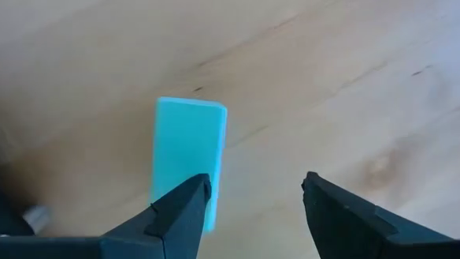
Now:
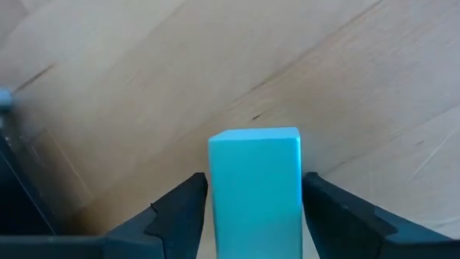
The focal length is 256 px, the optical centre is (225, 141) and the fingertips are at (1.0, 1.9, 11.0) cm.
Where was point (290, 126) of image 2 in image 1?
[222, 101]
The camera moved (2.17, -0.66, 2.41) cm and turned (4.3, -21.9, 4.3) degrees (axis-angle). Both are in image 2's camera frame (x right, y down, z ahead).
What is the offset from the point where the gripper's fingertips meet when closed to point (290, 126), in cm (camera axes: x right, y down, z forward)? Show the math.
Match in image 1: (222, 101)
Lens distortion: small
Without the rotation = (222, 101) rotated by (-4.3, 21.9, -4.3) degrees = (321, 115)
Parallax in x = 321 - 290 = 31 px
Pixels from centre = 321 - 225 = 96 px
Depth = (focal length · move right - pixels from centre · move ahead) / parallax = (256 · 2.17 - 96 · 2.41) / 31 = (555.52 - 231.36) / 31 = 324.16 / 31 = 10.5 cm
Right of the camera = (x - centre x) · depth / focal length = (290 - 225) · 10.5 / 256 = 2.7 cm
Down from the camera = (y - centre y) · depth / focal length = (126 - 141) · 10.5 / 256 = -0.6 cm
From the fingertips = (right, down, depth) - fingertips = (2.7, -0.6, 10.5) - (1.0, 1.9, 11.0) = (1.7, -2.5, -0.5) cm
If I closed now, would that point be between the fingertips? no
